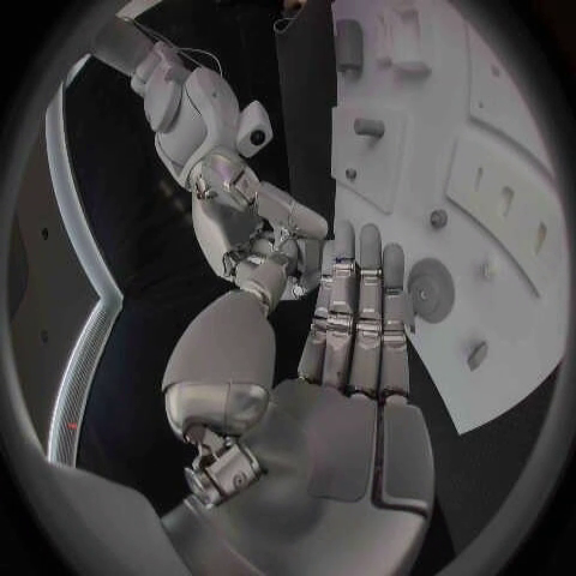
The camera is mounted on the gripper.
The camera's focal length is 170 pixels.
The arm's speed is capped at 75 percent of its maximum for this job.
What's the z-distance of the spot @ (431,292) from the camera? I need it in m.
0.136 m
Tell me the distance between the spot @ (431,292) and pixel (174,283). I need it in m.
1.528 m
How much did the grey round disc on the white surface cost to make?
The photo can't show what the disc cost to make.
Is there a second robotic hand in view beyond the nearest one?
Yes, another robotic hand and arm can be seen behind the nearest one.
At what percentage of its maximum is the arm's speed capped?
The arm's speed is capped at 75 percent of its maximum.
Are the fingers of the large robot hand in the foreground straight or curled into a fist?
The fingers of the foreground hand are held out straight.
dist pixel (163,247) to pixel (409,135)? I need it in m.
1.647 m
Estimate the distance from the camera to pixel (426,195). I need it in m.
0.124 m
